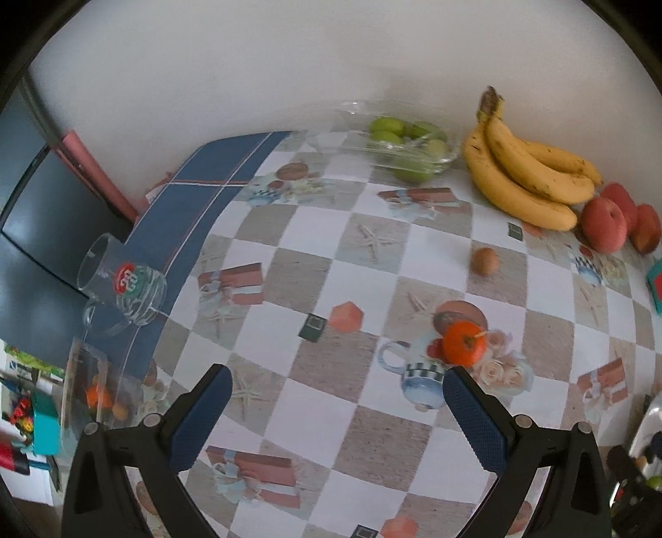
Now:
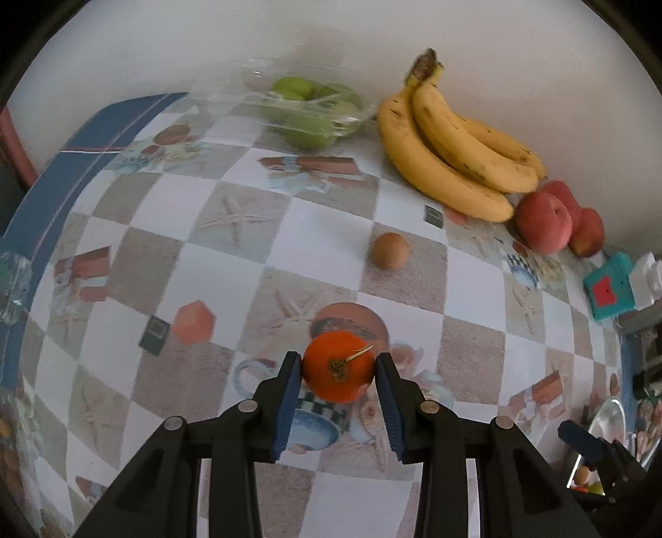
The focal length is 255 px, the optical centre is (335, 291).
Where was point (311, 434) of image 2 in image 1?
[432, 396]
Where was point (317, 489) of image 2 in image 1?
[432, 441]
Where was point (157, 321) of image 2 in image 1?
[315, 317]
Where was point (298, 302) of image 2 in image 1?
[423, 301]
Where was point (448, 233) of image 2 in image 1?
[527, 244]
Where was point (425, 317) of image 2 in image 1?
[513, 310]
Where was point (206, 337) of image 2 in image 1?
[357, 327]
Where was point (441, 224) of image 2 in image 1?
[521, 237]
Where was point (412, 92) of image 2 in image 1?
[484, 127]
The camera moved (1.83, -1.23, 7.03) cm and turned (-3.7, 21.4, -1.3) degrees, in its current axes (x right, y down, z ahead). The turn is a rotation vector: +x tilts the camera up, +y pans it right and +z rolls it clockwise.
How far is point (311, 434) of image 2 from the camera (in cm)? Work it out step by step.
Same point in image 1: (432, 396)
Lens distortion: too large to triangulate
Depth by eye ≈ 13.7 cm
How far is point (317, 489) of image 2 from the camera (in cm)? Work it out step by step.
Same point in image 1: (432, 441)
Lens distortion: too large to triangulate
Depth by eye ≈ 12.3 cm
